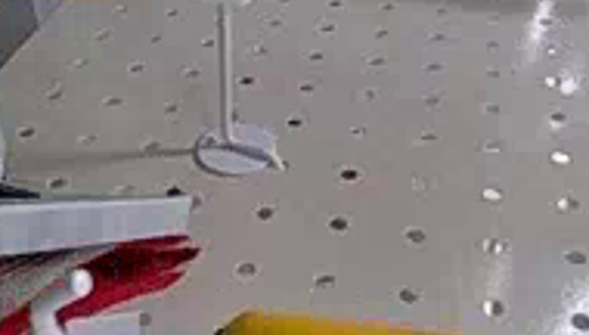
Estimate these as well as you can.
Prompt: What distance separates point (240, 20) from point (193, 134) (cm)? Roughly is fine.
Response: Best guess: 10 cm.

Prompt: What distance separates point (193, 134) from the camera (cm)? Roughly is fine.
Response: It's about 30 cm away.

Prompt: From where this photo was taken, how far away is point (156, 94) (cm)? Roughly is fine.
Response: Close to 32 cm.

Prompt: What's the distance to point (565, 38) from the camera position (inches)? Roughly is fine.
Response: Roughly 14 in.

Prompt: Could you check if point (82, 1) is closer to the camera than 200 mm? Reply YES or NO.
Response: NO.

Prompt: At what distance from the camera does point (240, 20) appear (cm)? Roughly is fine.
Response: It's 37 cm away.

